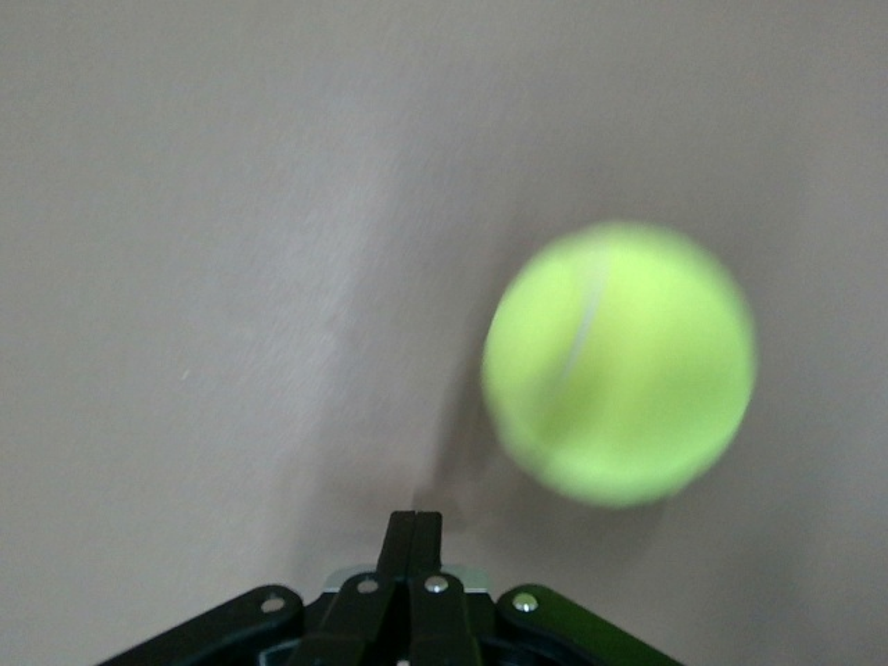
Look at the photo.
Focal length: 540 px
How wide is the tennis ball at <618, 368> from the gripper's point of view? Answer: Probably around 7.6 cm.
